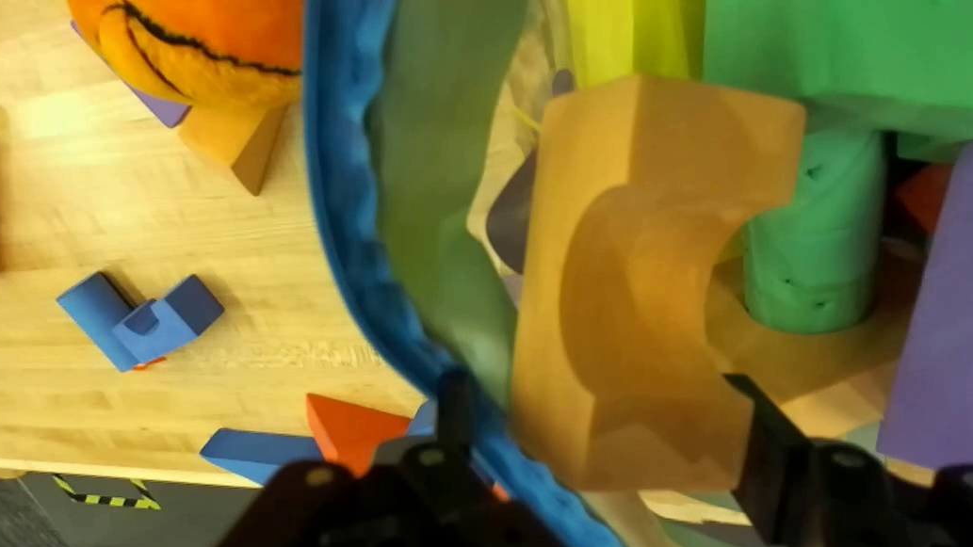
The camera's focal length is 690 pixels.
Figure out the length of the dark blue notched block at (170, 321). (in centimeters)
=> about 8.1cm
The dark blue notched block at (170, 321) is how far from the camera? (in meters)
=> about 0.510m
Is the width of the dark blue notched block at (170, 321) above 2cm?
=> yes
